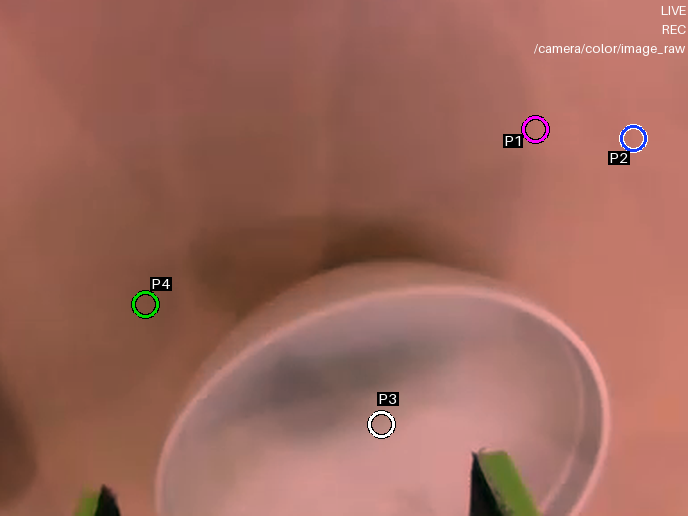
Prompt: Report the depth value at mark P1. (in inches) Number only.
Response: 6.7

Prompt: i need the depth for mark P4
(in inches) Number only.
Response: 6.7

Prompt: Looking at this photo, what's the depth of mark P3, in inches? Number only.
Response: 7.5

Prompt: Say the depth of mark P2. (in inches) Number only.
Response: 7.0

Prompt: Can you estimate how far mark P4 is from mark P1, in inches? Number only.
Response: 4.6

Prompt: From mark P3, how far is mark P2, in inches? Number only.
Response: 4.5

